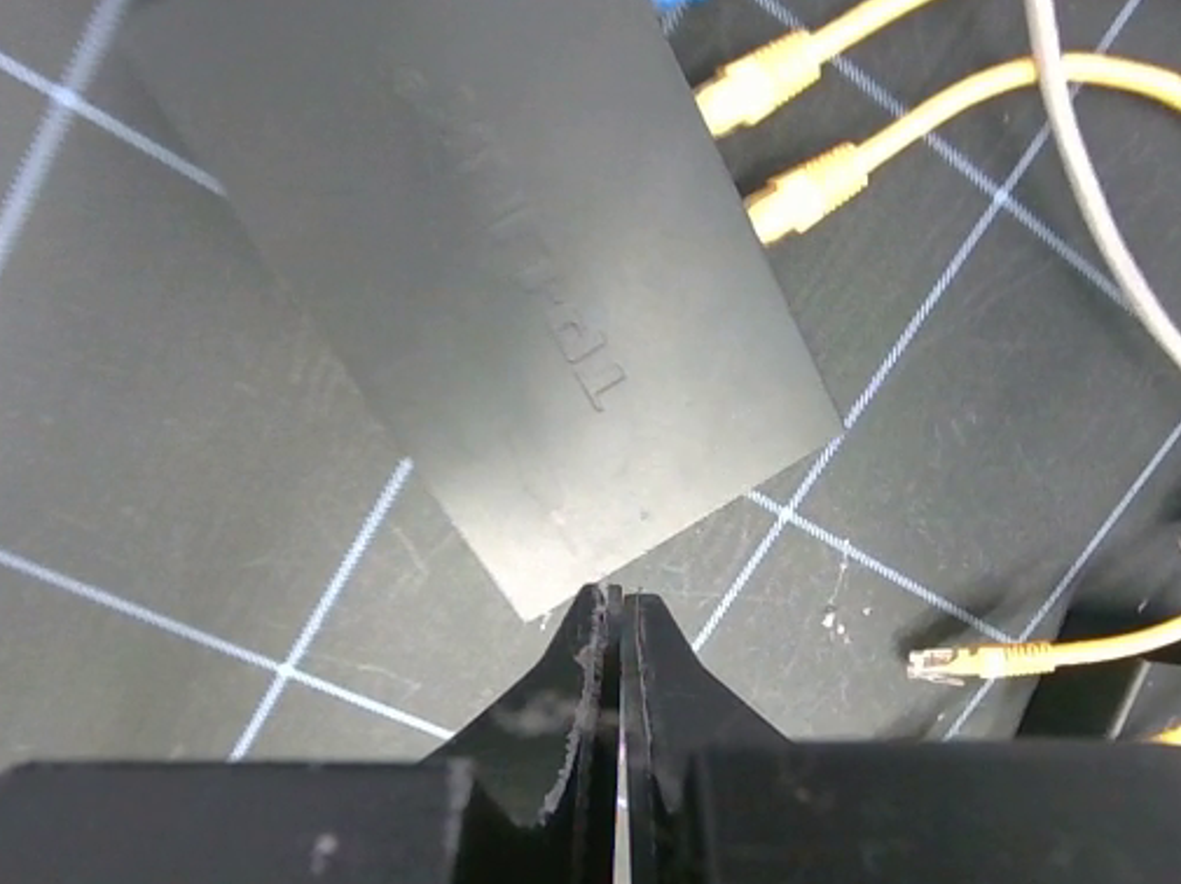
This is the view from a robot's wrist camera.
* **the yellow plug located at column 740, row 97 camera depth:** 22 centimeters
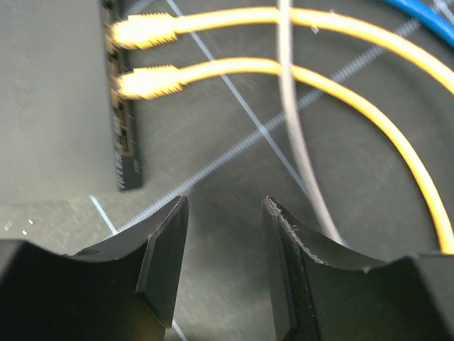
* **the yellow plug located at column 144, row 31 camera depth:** 15 centimeters
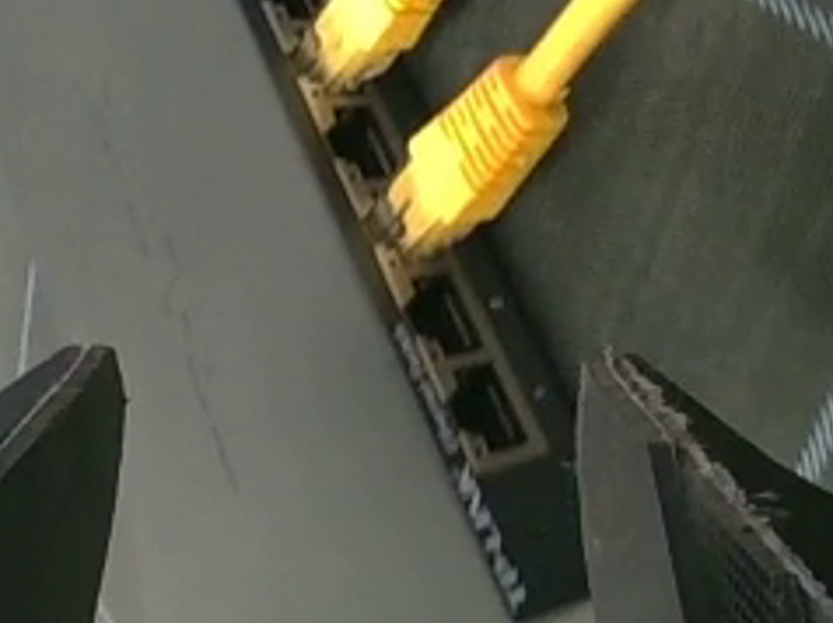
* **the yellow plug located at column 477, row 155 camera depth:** 18 centimeters
